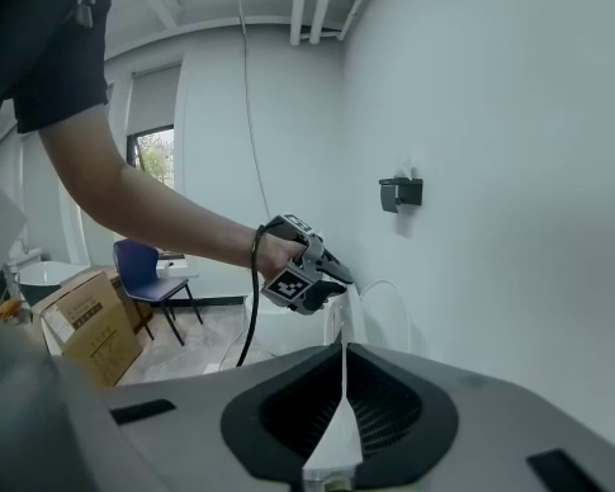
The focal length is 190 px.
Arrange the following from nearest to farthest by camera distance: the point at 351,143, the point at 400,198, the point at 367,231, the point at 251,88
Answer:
the point at 400,198, the point at 367,231, the point at 351,143, the point at 251,88

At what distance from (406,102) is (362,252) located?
970mm

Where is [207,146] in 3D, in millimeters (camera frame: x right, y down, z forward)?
(-955, -914, 1668)

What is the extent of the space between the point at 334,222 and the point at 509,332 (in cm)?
165.0

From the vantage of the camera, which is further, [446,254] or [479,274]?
[446,254]

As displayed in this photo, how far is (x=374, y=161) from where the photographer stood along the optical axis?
40.68 inches

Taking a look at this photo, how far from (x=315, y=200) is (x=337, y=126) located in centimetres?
74.6

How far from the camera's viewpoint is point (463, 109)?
0.389 meters

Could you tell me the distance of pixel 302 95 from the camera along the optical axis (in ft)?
5.205

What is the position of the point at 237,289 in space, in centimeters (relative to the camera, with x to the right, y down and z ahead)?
(-73.2, 44.5, 198.6)

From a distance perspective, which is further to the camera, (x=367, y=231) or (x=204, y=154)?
(x=204, y=154)

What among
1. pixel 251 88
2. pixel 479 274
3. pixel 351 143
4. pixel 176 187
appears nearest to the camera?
pixel 479 274

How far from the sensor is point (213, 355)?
4.223 feet

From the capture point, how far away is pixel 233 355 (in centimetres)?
128.4

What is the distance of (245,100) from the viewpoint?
5.198ft

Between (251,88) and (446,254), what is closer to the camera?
(446,254)

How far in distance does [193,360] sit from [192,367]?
0.064m

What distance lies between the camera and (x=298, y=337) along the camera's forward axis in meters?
1.156

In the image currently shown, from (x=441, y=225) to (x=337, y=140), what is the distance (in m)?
1.479

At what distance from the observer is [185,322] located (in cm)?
169.6

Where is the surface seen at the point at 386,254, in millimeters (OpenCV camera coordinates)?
(418, 43, 975)

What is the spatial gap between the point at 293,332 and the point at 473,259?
3.405ft

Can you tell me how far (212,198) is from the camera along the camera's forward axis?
5.837 ft
